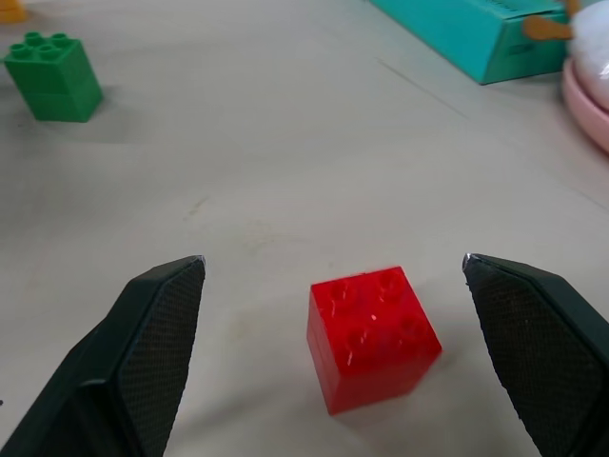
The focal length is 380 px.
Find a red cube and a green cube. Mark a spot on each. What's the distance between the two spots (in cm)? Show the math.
Red cube: pixel (371, 337), depth ≈ 10.2 cm
Green cube: pixel (49, 69), depth ≈ 19.3 cm
Offset across the image ≈ 18.7 cm
Depth offset = 19.3 - 10.2 = 9.1 cm
Straight-line distance = √(offset across the image² + depth offset²) = √(18.7² + 9.1²) = 20.8 cm
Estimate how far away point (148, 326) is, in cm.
6.5
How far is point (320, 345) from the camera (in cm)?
11.3
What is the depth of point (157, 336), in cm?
6.9
